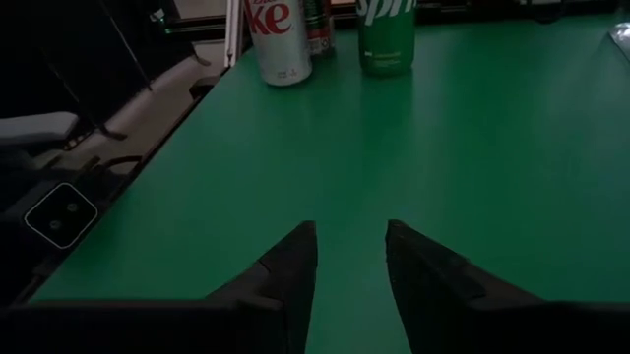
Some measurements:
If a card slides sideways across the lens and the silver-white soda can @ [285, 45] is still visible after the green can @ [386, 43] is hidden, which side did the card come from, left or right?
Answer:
right
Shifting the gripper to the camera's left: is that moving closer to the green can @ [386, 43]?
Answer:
no
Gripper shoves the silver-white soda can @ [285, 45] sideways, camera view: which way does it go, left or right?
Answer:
left
